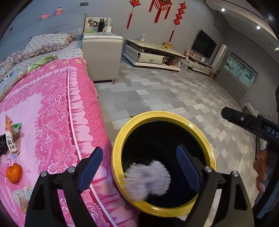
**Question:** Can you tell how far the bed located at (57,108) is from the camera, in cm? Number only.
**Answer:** 25.7

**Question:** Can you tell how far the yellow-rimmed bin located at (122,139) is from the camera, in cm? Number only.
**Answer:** 22.2

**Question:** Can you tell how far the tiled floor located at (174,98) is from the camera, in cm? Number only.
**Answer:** 146.8

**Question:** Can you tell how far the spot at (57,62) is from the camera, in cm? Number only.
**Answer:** 45.5

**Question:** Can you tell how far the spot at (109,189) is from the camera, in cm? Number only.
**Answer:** 17.3

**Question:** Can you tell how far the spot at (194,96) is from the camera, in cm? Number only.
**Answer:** 174.2

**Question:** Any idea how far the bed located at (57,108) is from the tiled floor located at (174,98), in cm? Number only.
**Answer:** 145.2

